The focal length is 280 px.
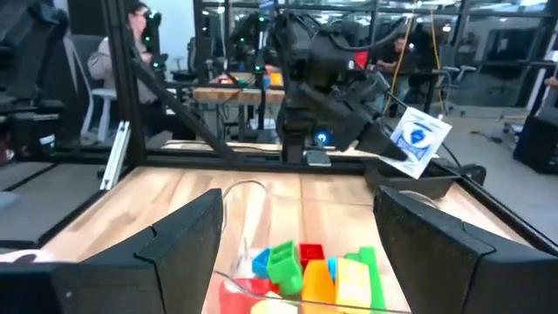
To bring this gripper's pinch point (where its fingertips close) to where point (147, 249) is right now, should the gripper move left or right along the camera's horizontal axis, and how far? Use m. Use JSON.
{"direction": "left", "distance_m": 0.039}

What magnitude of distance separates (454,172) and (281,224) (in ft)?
1.198

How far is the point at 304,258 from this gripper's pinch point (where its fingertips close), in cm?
26.9

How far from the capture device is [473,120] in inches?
171.36

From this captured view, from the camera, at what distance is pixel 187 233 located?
73 mm

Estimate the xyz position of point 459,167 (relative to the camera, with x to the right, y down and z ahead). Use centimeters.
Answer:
(40.0, 2.6, 61.8)

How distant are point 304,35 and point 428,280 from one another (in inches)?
21.55

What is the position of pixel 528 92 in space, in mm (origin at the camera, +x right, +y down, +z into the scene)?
(4012, -1015, 4473)

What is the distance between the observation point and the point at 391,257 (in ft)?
0.306

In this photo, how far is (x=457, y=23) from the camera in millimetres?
4230

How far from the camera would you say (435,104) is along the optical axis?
4424 millimetres

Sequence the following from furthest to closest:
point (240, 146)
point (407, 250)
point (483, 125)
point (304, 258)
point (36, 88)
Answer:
point (483, 125) → point (240, 146) → point (36, 88) → point (304, 258) → point (407, 250)

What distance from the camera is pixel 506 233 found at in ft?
1.497

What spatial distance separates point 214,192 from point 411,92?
4668mm

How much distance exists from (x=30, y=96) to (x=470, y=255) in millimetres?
753

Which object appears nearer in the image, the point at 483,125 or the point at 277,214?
the point at 277,214

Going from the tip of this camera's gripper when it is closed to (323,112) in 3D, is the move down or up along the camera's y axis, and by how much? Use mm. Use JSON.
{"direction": "up", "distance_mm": 89}

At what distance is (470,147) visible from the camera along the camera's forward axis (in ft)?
10.653

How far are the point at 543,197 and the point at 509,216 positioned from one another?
2.447 m

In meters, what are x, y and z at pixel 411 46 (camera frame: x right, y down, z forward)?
(1.941, -1.568, 4.052)

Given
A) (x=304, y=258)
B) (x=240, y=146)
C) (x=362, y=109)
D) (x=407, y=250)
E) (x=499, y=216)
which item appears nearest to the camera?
(x=407, y=250)

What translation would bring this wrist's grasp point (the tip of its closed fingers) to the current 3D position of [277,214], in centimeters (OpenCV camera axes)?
(-0.9, 8.3, 38.5)

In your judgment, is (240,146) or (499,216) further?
(240,146)

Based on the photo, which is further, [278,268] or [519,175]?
[519,175]

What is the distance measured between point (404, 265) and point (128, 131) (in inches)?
25.36

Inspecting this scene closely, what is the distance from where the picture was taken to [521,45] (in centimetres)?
426.8

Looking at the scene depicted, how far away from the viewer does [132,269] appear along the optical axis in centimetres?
5.3
